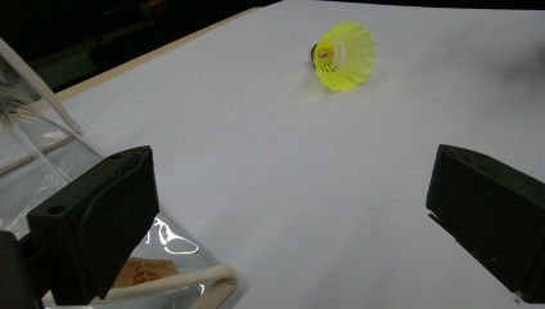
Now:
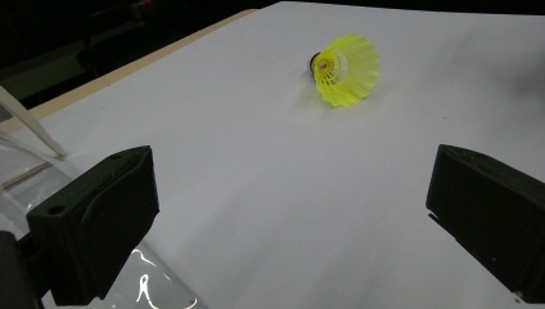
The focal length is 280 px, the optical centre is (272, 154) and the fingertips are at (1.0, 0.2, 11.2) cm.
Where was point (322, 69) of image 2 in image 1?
[322, 58]
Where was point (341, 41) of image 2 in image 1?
[339, 30]
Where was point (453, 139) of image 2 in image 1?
[446, 123]
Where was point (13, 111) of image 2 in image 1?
[42, 93]
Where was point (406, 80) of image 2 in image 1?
[403, 68]
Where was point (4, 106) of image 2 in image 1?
[35, 89]
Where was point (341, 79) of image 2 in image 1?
[340, 67]
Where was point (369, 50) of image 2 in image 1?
[366, 38]
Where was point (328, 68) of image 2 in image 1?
[328, 57]
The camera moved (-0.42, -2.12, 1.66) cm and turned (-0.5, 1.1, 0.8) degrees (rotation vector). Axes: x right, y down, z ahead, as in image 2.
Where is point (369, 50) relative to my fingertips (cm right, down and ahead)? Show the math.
In image 1: (366, 38)
Lens distortion: small
With the camera's turn undone = (366, 38) rotated by (0.5, -1.1, -0.8) degrees = (359, 35)
Shift in y = 35 - 50 = -15 px
Pixels from centre = 35 - 154 = -119 px
Depth = (focal length * move down - pixels from centre * move ahead) / shift = (280 * (-2.12) - (-119) * 1.66) / (-15) = (-593.6 - (-197.54)) / (-15) = -396.06 / (-15) = 26.4 cm
Right of the camera = (x - centre x) * depth / focal length = (369 - 272) * 26.4 / 280 = 9.1 cm
Down from the camera = (y - centre y) * depth / focal length = (50 - 154) * 26.4 / 280 = -9.8 cm
From the fingertips = (right, down, depth) - fingertips = (9.1, -9.8, 26.4) - (1.0, 0.2, 11.2) = (8.1, -10.0, 15.2) cm
Between the fingers? no
